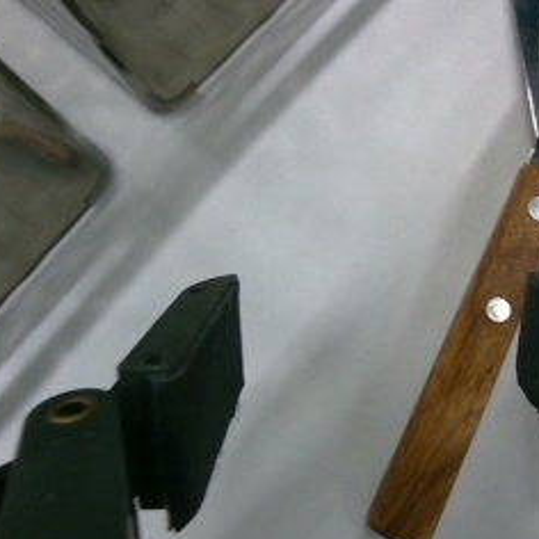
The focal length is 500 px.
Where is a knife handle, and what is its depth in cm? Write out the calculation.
Position in the image: (441, 428)
Edges: (443, 343), (499, 367)
Size in the image = √((499 - 443)² + (367 - 343)²) = 61 px
Physical size ≈ 1.5 cm
Distance = focal length × physical size / size in the image = 500 × 1.5 / 61 = 12.3 cm
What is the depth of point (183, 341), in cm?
7.2
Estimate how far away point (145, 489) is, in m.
0.066
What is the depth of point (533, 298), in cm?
9.1
